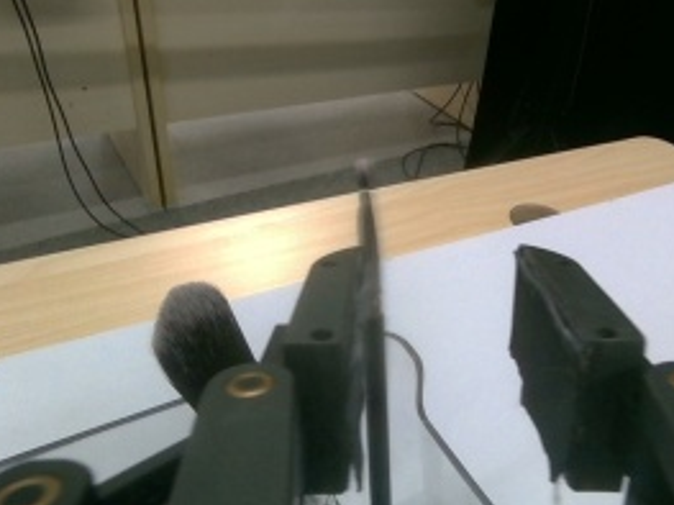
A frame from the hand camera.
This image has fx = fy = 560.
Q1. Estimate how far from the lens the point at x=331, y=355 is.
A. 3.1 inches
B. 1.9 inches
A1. A. 3.1 inches

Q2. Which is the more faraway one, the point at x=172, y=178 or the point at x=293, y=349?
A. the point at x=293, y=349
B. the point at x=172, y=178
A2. B. the point at x=172, y=178

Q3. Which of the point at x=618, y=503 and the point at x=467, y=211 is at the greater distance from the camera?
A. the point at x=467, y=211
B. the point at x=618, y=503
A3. A. the point at x=467, y=211

